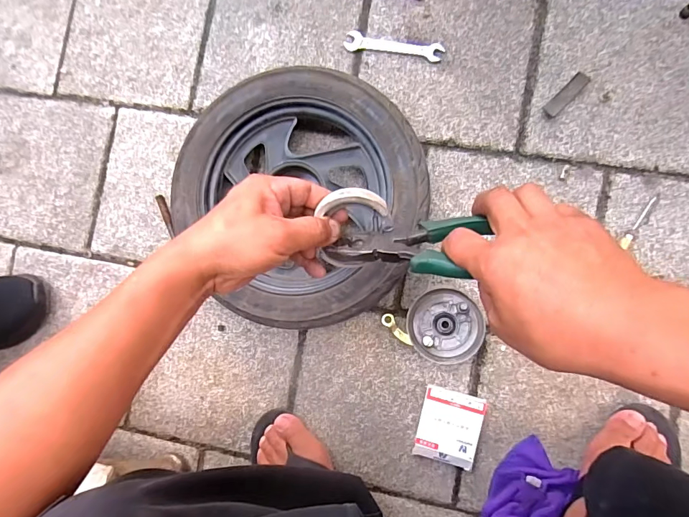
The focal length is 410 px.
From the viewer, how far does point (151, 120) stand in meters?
0.645

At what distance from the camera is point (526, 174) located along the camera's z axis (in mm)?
570

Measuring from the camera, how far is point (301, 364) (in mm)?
604

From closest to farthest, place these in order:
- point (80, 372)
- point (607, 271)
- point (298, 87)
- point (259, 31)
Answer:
point (607, 271) → point (80, 372) → point (298, 87) → point (259, 31)

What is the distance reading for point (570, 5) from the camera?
0.567 metres

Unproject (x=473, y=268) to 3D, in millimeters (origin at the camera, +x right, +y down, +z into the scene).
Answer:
(92, 7, 292)

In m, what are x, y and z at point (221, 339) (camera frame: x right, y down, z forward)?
(-0.186, 0.122, 0.617)

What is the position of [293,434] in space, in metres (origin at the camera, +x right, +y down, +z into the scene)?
(-0.070, 0.245, 0.568)

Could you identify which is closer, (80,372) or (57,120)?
(80,372)

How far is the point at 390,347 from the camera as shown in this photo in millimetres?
589

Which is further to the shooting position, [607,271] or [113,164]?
[113,164]

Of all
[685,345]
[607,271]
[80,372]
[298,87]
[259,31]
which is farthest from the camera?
[259,31]

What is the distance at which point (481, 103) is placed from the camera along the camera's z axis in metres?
0.580

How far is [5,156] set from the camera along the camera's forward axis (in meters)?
0.669

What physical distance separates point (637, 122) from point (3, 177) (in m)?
0.959

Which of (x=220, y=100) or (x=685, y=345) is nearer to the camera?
(x=685, y=345)

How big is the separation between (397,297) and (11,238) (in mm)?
628

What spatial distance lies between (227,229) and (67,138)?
515 millimetres

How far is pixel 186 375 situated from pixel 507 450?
47.4cm

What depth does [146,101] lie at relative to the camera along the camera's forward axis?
0.645 metres

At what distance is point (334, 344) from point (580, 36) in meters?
0.549

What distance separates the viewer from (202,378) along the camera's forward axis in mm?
618

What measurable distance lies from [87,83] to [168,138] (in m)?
0.167
